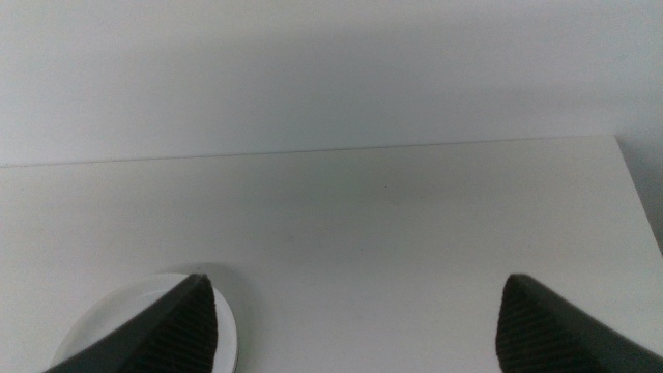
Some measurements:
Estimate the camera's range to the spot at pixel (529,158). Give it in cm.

Roughly 56.6 cm from the viewpoint.

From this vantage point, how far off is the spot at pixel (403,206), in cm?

Around 54.9 cm.

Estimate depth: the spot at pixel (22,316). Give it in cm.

The spot at pixel (22,316) sits about 53.2 cm away.

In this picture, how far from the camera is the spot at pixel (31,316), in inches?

Roughly 20.9 in.

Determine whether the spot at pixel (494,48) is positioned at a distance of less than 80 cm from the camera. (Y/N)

Y

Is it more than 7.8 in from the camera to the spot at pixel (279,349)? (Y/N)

Y

